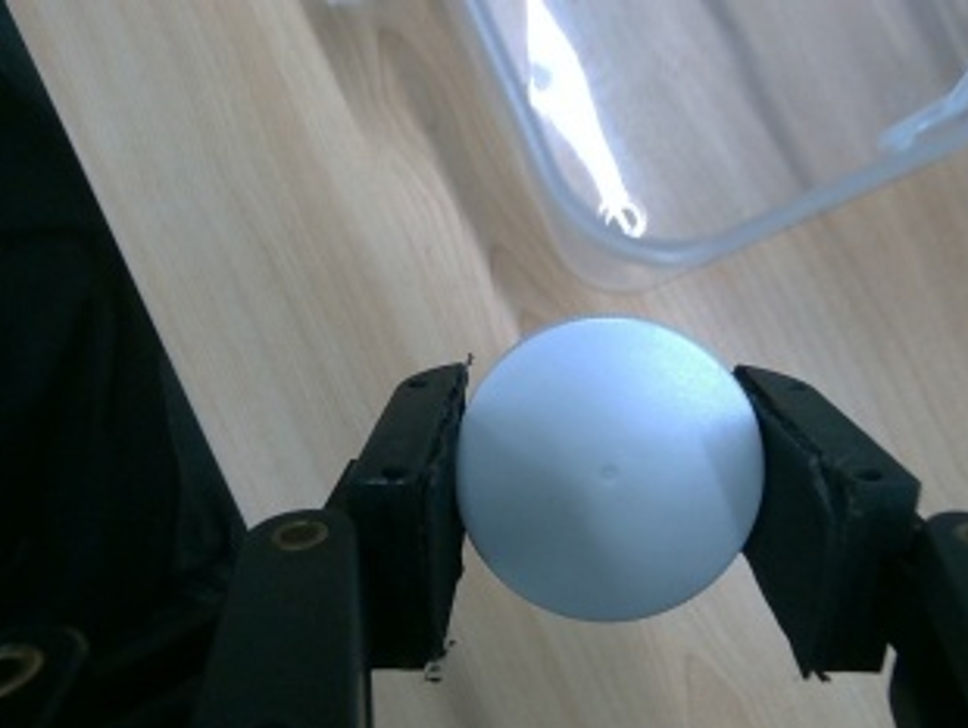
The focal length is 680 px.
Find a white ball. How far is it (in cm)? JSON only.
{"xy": [610, 460], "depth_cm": 8.2}
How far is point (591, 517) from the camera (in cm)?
8.1
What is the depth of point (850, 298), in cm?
26.4
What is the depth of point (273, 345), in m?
0.265
